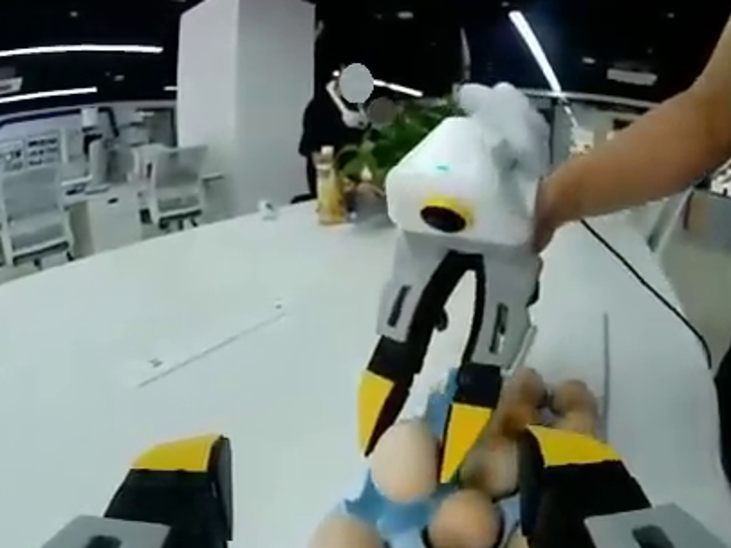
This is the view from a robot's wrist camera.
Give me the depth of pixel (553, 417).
The depth at pixel (553, 417) is 25.4 cm.
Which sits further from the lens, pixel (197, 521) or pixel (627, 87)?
Given pixel (627, 87) and pixel (197, 521), the farther one from the lens is pixel (627, 87).
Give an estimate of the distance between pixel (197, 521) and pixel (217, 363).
The actual distance between pixel (197, 521) and pixel (217, 363) is close to 34.8 cm.
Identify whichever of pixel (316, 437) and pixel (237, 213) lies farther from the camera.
Of pixel (316, 437) and pixel (237, 213), the one farther from the camera is pixel (237, 213).
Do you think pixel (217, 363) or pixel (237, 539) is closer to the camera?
Depth-wise, of pixel (217, 363) and pixel (237, 539), the nearer is pixel (237, 539).
